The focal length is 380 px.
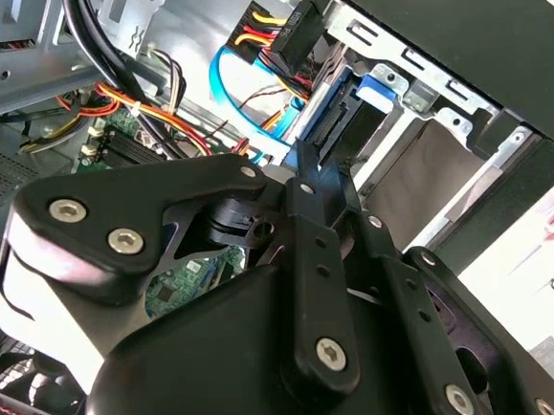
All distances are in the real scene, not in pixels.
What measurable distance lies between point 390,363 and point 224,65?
29.7cm

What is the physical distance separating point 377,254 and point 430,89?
0.09m

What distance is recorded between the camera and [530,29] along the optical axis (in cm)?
13.3

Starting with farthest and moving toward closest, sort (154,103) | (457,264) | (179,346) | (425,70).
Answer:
1. (154,103)
2. (457,264)
3. (425,70)
4. (179,346)

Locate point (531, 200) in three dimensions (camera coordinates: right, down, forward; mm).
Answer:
(111, -3, 162)

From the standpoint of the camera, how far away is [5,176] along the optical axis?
0.32 metres

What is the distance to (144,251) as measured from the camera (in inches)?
2.81

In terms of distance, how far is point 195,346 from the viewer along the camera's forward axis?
0.206 feet

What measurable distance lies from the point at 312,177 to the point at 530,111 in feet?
0.30

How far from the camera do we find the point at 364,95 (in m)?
0.16

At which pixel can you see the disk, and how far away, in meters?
(347, 113), 0.176 meters

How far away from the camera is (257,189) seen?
0.11 meters

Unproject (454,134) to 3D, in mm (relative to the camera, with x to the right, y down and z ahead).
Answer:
(83, -34, 174)

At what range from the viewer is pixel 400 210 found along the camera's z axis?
27.6 cm

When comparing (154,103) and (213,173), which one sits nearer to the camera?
(213,173)

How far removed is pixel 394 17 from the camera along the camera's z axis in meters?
0.14

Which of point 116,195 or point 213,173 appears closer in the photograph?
point 116,195

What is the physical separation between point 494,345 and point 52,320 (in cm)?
9.8
